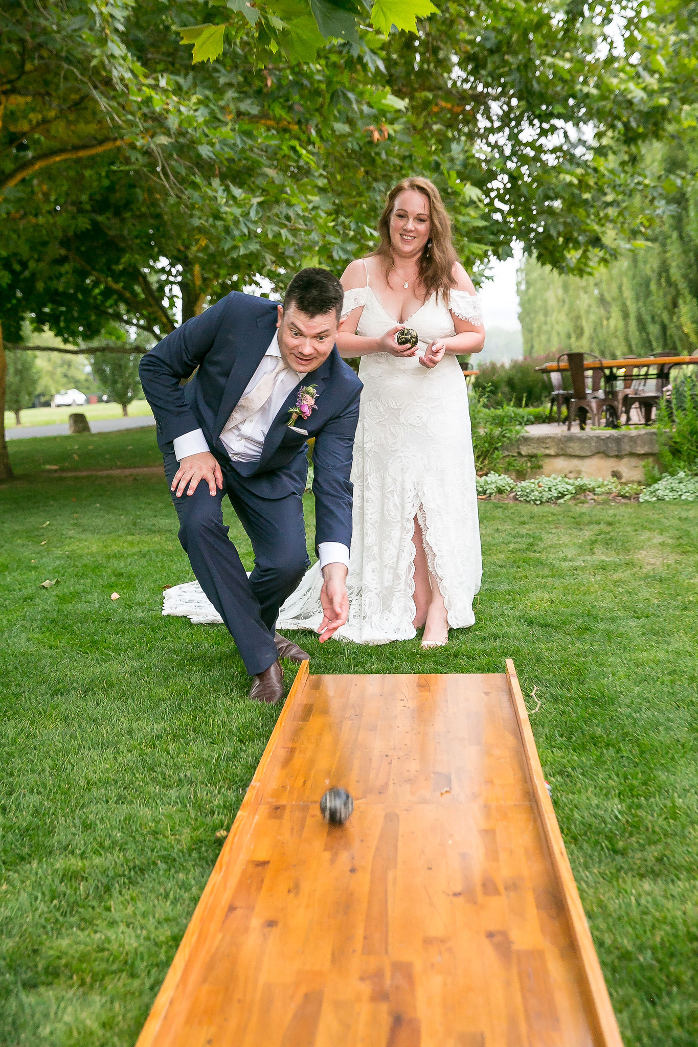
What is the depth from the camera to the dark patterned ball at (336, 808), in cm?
246.1
